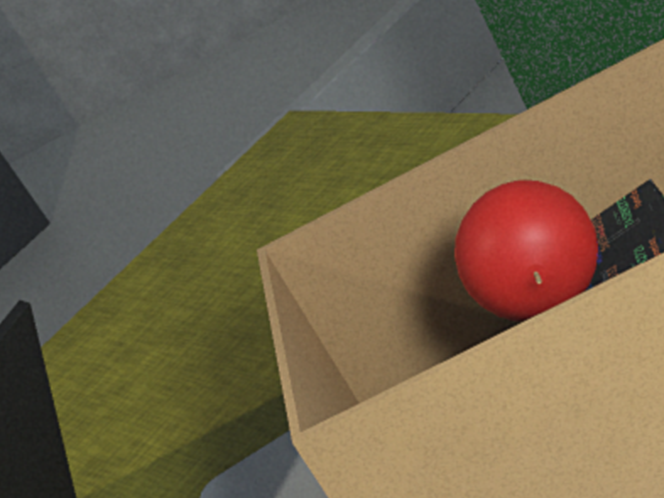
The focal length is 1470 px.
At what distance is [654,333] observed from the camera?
69.2cm

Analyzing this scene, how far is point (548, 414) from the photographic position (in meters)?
0.71

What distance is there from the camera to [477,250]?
2.480 feet

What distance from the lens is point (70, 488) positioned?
1.05 m

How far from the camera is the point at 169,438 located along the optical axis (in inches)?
42.59
